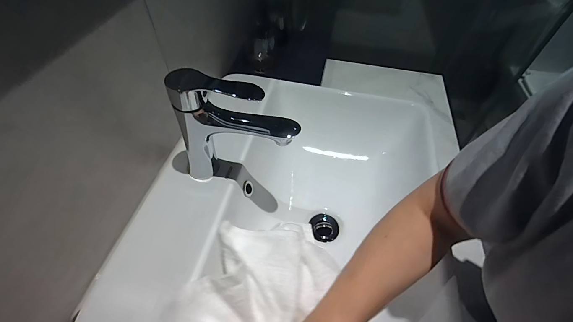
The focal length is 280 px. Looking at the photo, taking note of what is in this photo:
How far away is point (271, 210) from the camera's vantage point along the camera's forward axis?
1.734ft

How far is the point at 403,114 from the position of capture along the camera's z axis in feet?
1.911

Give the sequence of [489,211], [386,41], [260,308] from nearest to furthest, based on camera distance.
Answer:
[489,211] < [260,308] < [386,41]

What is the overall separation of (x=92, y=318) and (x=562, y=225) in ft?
1.461

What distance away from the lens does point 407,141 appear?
23.59 inches

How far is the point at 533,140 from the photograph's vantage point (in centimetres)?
19.4

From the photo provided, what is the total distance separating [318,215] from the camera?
21.79 inches

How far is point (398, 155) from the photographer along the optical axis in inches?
24.00

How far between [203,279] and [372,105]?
0.452m

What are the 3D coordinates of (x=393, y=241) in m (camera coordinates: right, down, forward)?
(0.115, 0.086, 0.301)

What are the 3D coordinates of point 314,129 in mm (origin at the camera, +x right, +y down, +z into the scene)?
(61, -68, 607)

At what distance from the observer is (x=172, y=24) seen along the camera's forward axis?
2.374ft

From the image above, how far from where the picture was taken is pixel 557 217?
7.46 inches

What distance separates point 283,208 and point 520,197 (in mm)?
390

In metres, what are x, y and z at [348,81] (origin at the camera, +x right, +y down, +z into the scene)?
(0.172, -0.219, 0.773)

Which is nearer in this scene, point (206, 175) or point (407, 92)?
point (206, 175)

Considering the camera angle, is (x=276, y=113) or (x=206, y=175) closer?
(x=206, y=175)

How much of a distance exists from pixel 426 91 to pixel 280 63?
1.302 feet

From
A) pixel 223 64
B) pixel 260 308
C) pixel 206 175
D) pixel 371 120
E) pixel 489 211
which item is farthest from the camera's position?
pixel 223 64

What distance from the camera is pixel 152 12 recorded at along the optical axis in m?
0.710

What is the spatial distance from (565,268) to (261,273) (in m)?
0.285

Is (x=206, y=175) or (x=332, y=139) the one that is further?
(x=332, y=139)

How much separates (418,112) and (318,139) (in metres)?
0.216
